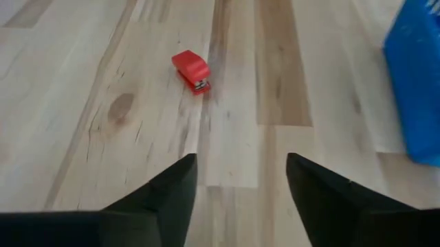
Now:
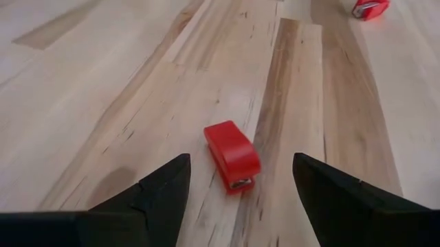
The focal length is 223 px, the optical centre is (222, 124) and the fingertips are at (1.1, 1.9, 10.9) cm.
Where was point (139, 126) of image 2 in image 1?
[126, 68]
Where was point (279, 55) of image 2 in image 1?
[220, 0]
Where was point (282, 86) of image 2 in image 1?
[224, 24]
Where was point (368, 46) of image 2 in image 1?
out of view
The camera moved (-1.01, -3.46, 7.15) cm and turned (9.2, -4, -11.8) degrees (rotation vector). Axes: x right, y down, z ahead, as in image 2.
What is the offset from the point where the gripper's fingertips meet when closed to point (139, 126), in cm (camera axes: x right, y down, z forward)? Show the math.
Match in image 1: (126, 68)
Lens distortion: small
Corrected for the turn = (126, 68) rotated by (-9.2, 4, 11.8) degrees = (156, 90)
Disparity in y = 90 − 126 = -36 px
Pixels from centre = 90 − 124 = -34 px
Depth = (focal length × move down − pixels from centre × move ahead) ÷ disparity = (223 × (-3.46) − (-34) × 7.15) ÷ (-36) = (-771.58 − (-243.1)) ÷ (-36) = -528.48 ÷ (-36) = 14.7 cm
Right of the camera = (x − centre x) × depth ÷ focal length = (139 − 222) × 14.7 ÷ 223 = -5.5 cm
Down from the camera = (y − centre y) × depth ÷ focal length = (126 − 124) × 14.7 ÷ 223 = 0.1 cm
Offset = (right, down, depth) − fingertips = (-5.5, 0.1, 14.7) − (1.1, 1.9, 10.9) = (-6.6, -1.8, 3.8) cm
Between the fingers? no
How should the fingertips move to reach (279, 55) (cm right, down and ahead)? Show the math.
Match in image 1: (220, 0)
Lens distortion: small
Corrected for the turn = (220, 0) rotated by (-9.2, 4, 11.8) degrees = (255, 46)
Disparity in x = 255 − 279 = -24 px
Pixels from centre = 255 − 222 = 33 px
Depth = (focal length × move right − pixels from centre × move ahead) ÷ disparity = (223 × (-1.01) − 33 × 7.15) ÷ (-24) = (-225.23 − 235.95) ÷ (-24) = -461.18 ÷ (-24) = 19.2 cm
Right of the camera = (x − centre x) × depth ÷ focal length = (279 − 222) × 19.2 ÷ 223 = 4.9 cm
Down from the camera = (y − centre y) × depth ÷ focal length = (55 − 124) × 19.2 ÷ 223 = -5.9 cm
Offset = (right, down, depth) − fingertips = (4.9, -5.9, 19.2) − (1.1, 1.9, 10.9) = (3.8, -7.8, 8.3) cm
Between the fingers? no
